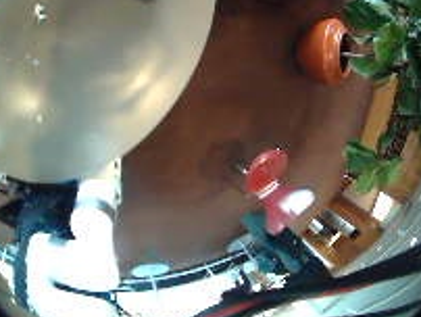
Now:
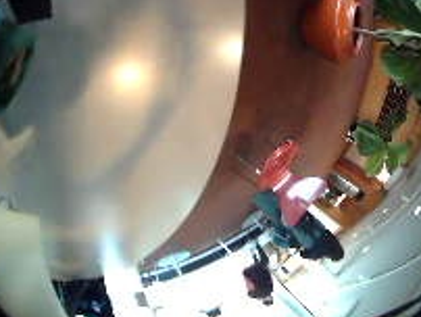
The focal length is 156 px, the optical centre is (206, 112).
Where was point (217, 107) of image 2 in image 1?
[199, 32]
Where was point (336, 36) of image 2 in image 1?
[323, 59]
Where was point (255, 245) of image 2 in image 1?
[239, 270]
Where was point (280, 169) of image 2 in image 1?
[268, 178]
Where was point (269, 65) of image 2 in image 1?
[264, 82]
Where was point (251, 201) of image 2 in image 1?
[238, 220]
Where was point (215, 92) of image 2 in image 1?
[198, 25]
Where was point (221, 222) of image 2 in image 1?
[205, 237]
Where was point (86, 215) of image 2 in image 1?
[121, 67]
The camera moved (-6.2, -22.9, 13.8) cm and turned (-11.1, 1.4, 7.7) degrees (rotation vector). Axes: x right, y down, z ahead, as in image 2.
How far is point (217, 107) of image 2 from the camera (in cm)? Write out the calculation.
In image 1: (199, 32)
Lens distortion: too large to triangulate
Estimated depth: about 14.8 cm
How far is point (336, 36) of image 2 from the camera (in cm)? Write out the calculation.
In image 1: (323, 59)
Lens distortion: too large to triangulate
Estimated depth: about 84.5 cm
